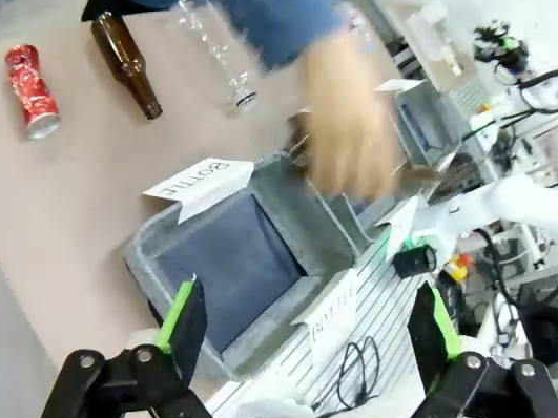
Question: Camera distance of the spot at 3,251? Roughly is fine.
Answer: Around 0.38m

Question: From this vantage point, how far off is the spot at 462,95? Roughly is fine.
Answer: Around 2.09m

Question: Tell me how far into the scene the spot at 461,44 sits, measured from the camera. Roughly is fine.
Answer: Around 2.85m

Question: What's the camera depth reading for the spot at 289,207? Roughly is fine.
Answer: Around 0.64m

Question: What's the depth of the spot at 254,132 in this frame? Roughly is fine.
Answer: Around 0.68m

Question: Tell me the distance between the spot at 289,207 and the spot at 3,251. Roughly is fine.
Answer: Around 0.44m

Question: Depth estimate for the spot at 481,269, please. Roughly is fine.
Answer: Around 2.93m

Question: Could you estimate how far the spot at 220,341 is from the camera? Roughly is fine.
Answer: Around 0.51m

